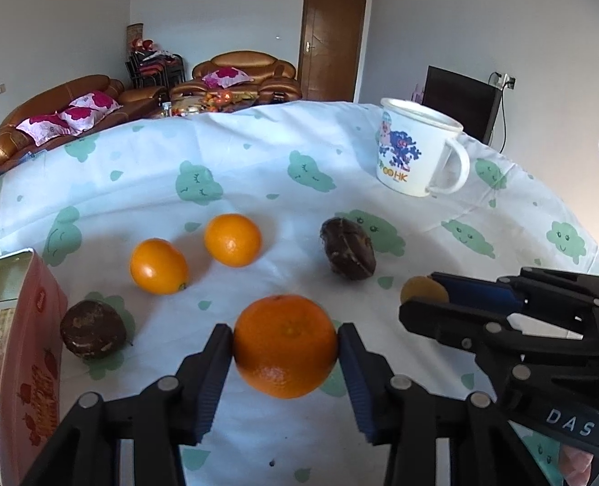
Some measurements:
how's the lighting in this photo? it looks like soft indoor light, with the tablecloth bright and the gripper quite dark.
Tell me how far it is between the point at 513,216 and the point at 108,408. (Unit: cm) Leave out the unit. 40.9
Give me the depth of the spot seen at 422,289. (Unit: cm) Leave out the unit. 13.0
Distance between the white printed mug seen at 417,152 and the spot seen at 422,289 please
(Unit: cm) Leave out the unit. 19.0
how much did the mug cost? can't tell from the photo
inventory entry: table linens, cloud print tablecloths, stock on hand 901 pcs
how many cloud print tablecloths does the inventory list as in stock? 901 pcs
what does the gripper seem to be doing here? picking up or placing an orange fruit
